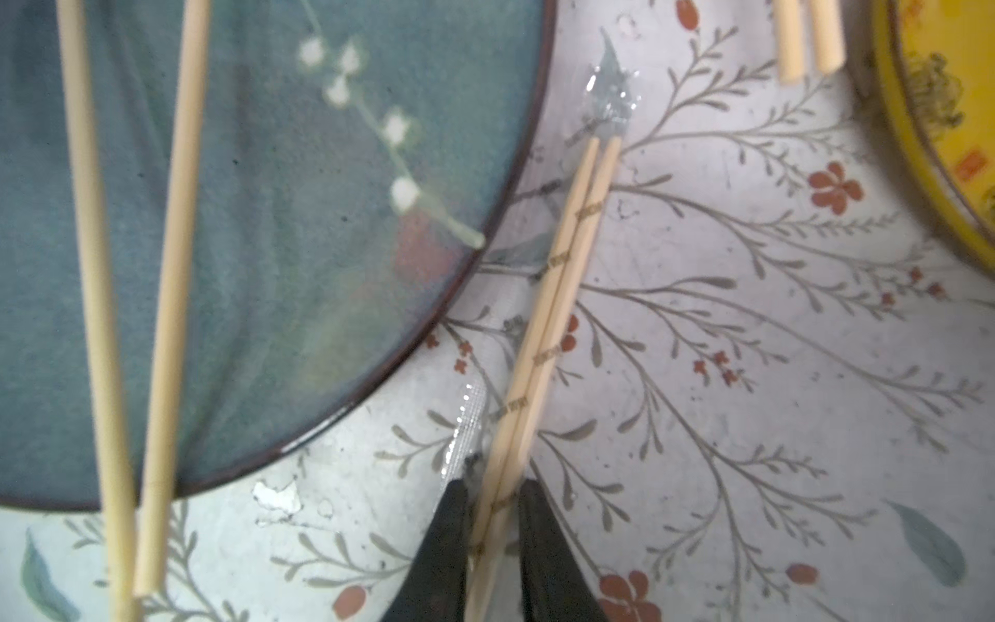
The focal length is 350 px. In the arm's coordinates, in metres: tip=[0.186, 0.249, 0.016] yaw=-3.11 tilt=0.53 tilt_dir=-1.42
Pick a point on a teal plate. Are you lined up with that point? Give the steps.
Teal plate: at (333, 266)
Spot straight below the gripper: (495, 502)
Gap right in the picture ≈ -0.040 m
Gap up in the picture ≈ 0.058 m
Picture right, in the arm's axes = (cos(yaw), sin(yaw)) = (cos(-3.11), sin(-3.11)) = (-1.000, -0.032)
Picture up, in the arm's axes = (-sin(yaw), cos(yaw)) = (0.032, -1.000)
Move = gap right × picture right + gap up × picture up = -0.040 × (-1.000, -0.032) + 0.058 × (0.032, -1.000) = (0.042, -0.057) m
Target = tip + move = (0.186, 0.249) + (0.042, -0.057) = (0.228, 0.192) m
Length of the move = √(0.042² + (-0.057)²) = 0.071 m
Lined up (within 0.02 m)? 0.071 ≥ 0.02, so no
